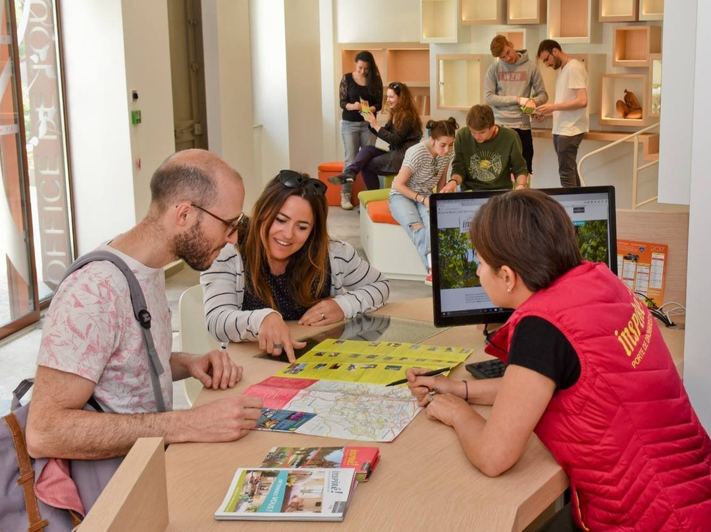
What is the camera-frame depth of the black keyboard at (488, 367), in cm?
229.3
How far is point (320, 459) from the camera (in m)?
1.788
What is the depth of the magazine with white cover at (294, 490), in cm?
163.7
